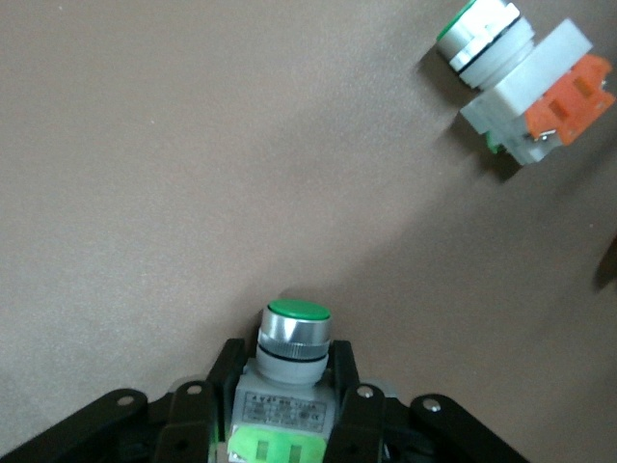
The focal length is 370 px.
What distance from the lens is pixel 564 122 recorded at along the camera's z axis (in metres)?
0.131

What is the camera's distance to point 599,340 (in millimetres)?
166

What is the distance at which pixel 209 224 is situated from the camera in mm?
156

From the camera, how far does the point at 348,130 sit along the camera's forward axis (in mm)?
157

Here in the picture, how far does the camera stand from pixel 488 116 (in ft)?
0.475

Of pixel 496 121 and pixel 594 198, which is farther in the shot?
pixel 594 198

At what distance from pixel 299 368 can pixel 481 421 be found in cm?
9.2

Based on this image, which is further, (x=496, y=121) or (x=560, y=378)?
(x=560, y=378)

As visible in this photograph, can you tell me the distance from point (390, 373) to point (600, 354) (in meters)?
0.095

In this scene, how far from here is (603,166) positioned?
0.534ft

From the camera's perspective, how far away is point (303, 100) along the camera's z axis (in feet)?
0.512

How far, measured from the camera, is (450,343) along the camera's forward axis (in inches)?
6.39

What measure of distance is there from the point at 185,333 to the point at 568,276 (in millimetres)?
169

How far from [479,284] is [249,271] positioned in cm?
10.0

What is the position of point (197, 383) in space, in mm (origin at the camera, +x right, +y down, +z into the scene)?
(-37, 47, 119)

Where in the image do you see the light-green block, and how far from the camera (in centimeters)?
[278,445], 12.9 centimeters

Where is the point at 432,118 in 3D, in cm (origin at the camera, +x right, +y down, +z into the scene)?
(5.2, -5.0, 15.9)
